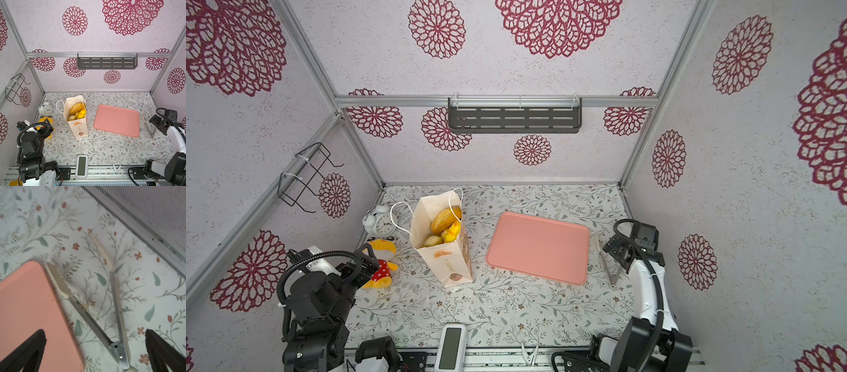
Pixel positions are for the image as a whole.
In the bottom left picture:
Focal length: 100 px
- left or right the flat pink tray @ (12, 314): Left
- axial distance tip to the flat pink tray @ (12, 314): 5 in
